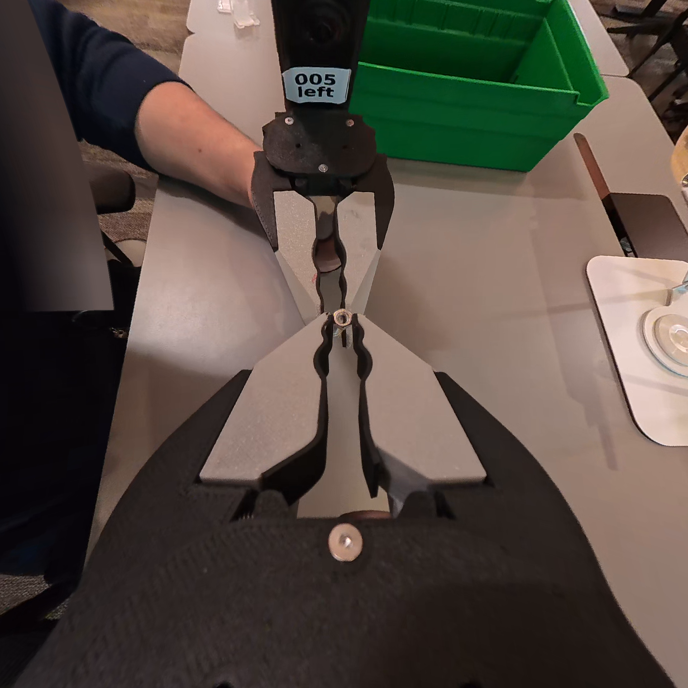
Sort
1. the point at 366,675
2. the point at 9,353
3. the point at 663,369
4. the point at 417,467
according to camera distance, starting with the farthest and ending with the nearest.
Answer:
the point at 663,369
the point at 9,353
the point at 417,467
the point at 366,675

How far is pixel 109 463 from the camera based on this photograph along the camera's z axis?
23.8 cm

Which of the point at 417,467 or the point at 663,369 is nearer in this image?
the point at 417,467

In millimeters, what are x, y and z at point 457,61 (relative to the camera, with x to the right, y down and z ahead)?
(170, -425, 433)

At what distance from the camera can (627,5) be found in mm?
2211

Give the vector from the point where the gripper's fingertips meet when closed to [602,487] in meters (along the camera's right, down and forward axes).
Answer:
(0.246, 0.151, 0.122)

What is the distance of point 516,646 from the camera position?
1.54 inches

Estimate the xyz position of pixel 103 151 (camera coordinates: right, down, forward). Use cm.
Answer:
(-106.5, -85.1, 127.6)

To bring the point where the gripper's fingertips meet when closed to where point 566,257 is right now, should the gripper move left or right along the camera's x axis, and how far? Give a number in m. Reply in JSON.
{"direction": "right", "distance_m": 0.281}

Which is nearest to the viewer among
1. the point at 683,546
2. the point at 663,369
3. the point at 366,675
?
the point at 366,675

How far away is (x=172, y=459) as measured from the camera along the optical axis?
0.07 m

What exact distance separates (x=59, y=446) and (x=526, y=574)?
1.297ft

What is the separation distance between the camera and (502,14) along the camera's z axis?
38.9cm

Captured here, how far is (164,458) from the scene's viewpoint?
2.65 inches

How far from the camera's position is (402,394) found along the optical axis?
8.6cm

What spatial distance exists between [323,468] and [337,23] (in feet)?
0.64

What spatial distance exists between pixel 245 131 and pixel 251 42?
7.38 inches

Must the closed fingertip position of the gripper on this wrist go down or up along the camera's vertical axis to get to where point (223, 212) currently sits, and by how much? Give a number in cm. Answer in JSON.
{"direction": "up", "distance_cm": 13.6}

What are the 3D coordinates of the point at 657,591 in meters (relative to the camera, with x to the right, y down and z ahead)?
(0.272, 0.215, 0.251)

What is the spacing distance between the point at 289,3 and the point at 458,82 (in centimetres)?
24.4

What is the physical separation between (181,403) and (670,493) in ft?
1.55

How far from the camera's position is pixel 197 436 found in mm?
72

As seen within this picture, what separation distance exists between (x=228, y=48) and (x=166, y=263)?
0.37 metres

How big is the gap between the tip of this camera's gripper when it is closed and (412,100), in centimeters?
30.3

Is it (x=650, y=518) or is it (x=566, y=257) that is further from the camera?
(x=566, y=257)

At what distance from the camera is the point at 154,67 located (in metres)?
0.28

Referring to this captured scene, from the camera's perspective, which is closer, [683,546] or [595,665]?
[595,665]
